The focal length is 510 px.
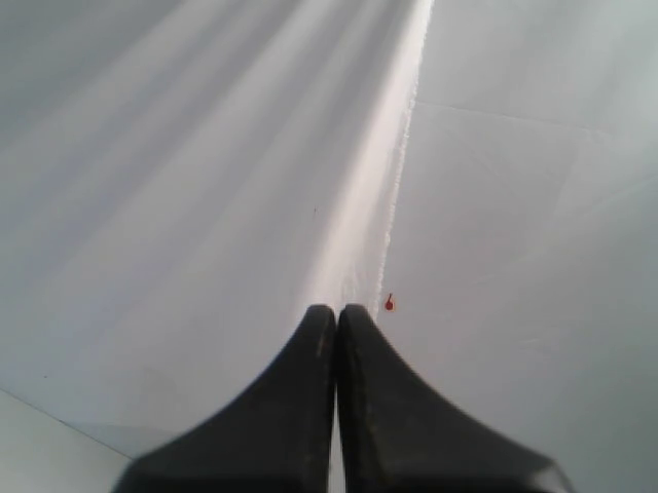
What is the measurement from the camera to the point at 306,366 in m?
0.087

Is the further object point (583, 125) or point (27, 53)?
point (27, 53)

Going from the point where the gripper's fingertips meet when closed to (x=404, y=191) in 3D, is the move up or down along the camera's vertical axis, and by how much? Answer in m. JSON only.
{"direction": "up", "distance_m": 0.082}

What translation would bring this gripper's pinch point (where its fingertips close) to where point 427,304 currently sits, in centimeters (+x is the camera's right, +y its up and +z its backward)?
(13.5, -7.5, -57.8)

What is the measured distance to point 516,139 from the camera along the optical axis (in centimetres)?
67.5

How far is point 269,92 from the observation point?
0.737m

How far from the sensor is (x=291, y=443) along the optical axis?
0.201 ft

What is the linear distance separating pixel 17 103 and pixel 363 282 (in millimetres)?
622

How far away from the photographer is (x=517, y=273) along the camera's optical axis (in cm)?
67.0

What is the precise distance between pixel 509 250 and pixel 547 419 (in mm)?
218

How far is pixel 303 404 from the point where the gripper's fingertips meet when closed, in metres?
0.047

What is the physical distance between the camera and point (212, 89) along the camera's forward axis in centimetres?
75.7

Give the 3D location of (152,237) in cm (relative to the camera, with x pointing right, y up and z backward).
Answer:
(-27.1, -1.9, -78.8)

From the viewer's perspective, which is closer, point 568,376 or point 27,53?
point 568,376

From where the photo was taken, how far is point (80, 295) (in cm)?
82.4

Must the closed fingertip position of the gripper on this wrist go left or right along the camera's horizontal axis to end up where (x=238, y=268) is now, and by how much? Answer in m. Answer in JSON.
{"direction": "left", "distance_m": 0.136}

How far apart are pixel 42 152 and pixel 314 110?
45.0cm

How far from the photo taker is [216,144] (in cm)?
75.9

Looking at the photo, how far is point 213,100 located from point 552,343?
57.8cm

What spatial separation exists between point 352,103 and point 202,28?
251mm

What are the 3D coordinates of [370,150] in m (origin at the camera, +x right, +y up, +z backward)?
(0.059, 0.104, -0.701)

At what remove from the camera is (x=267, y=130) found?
0.741 meters

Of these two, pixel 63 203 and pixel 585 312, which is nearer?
pixel 585 312

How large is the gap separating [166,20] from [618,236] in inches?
27.22

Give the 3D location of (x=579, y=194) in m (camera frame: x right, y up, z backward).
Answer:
(0.322, 0.040, -0.654)
